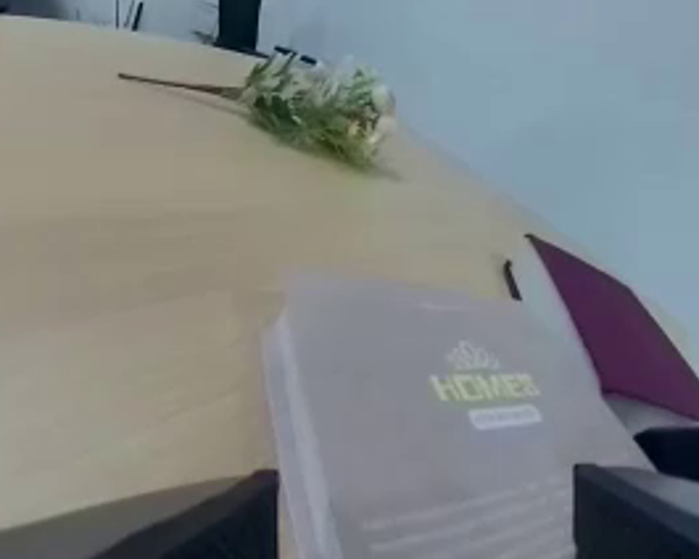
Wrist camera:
Question: Depth of the grey book located at (468, 552) from the viewer, in mm?
Answer: 107 mm

Question: For this image, determine the depth of the surface at (251, 9). Give it in mm.
Answer: 1762 mm

Question: Please determine how far apart the surface at (692, 143) and the grey book located at (468, 552) are. Give it in mm.
Answer: 1508 mm

Question: Estimate the distance between the camera and the surface at (389, 25). Give it in mm.
Answer: 1757 mm

Question: From where this photo was taken, how far away is the surface at (278, 296), in mm?
Answer: 228 mm

Question: Work out how far the surface at (75, 238) is from the camera's viewpoint. Give it in mm.
Answer: 201 mm

